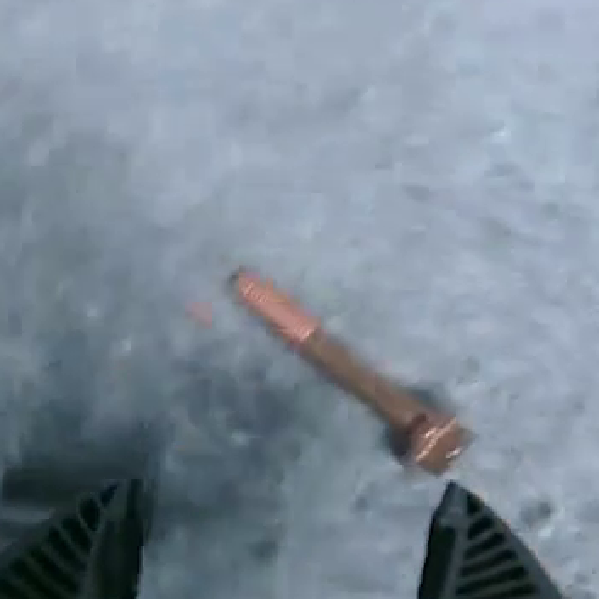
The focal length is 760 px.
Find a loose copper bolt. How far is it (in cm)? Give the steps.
Location: (347, 372)
Edge pixels: (265, 280), (452, 462)
Span in pixels = sqrt((452 - 265)^2 + (462 - 280)^2) = 261 px
Physical span: about 7.0 cm
Distance from the camera = focal length * physical span / span in pixels = 760 * 7.0 / 261 = 20.4 cm
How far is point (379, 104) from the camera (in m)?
0.242
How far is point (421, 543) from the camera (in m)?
0.181
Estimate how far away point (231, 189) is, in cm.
22.8
